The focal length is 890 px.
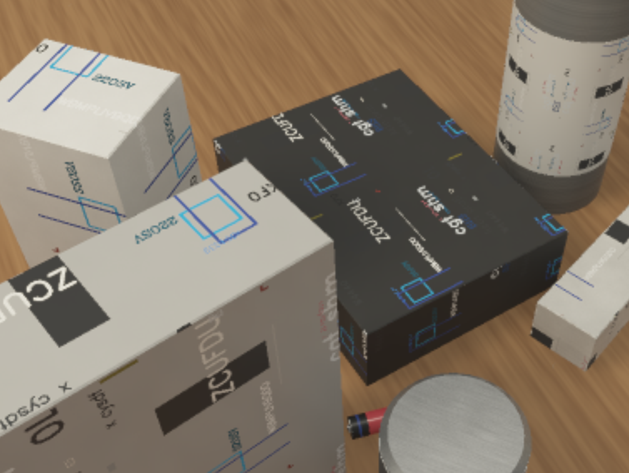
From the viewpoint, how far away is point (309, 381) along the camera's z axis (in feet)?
1.404

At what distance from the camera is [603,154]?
63.5 cm

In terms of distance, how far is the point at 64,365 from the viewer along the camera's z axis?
33.6 cm

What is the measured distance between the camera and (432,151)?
2.083ft

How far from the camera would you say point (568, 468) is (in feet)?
1.709

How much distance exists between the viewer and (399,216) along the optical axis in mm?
593

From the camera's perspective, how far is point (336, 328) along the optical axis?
414 millimetres

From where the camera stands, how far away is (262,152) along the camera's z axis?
0.640 m
